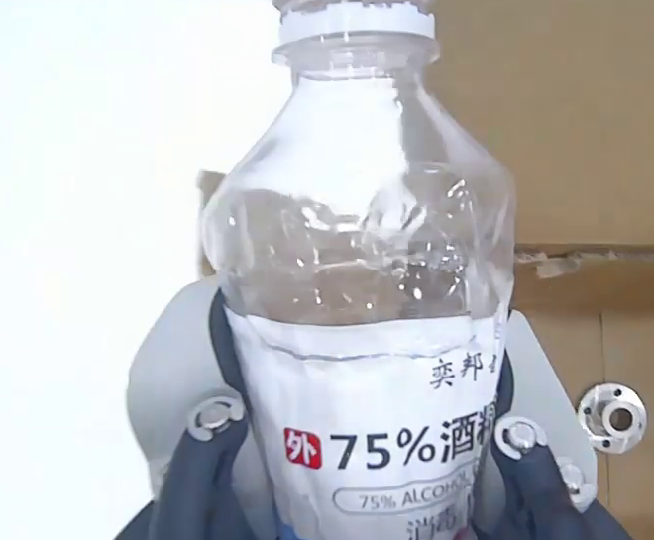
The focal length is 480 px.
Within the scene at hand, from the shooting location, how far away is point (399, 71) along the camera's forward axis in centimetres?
8.9

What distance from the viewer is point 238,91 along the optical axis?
455mm

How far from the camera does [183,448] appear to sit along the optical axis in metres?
0.087

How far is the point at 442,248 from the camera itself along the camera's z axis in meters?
0.082

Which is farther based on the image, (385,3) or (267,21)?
(267,21)

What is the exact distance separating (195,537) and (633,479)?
15.86 inches

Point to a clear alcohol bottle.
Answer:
(363,231)

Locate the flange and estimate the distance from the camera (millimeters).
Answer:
(614, 419), 349 millimeters

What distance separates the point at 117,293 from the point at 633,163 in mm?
385

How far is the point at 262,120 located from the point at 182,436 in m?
0.394

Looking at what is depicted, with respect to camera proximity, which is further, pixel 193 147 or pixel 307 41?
pixel 193 147

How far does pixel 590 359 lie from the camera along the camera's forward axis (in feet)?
1.210

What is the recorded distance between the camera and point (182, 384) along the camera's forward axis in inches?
4.05

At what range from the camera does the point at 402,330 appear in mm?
81

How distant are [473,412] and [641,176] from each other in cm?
19.1

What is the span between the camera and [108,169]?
44.4 centimetres

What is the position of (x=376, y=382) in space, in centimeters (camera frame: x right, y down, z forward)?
(0.9, 2.0, 8.2)

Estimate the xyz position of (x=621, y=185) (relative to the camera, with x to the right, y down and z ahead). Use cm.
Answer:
(14.2, -4.2, 21.9)

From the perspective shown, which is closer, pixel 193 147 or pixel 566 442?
pixel 566 442
